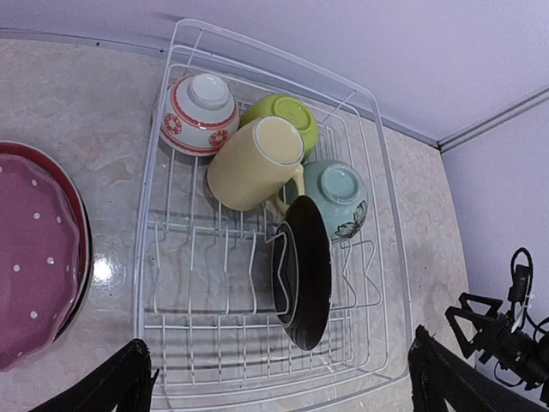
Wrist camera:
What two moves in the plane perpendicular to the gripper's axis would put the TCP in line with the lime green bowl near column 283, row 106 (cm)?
1.1 cm to the right / 3.6 cm up
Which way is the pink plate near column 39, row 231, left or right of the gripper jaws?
Left
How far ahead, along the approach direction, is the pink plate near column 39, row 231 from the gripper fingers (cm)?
12.2 cm
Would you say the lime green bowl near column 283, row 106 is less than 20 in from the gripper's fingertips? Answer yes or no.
Yes
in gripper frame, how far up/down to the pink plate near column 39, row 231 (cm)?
2.8 cm down
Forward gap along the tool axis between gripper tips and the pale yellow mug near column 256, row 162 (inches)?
8.1 in
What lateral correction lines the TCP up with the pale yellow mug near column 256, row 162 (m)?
0.018 m to the left
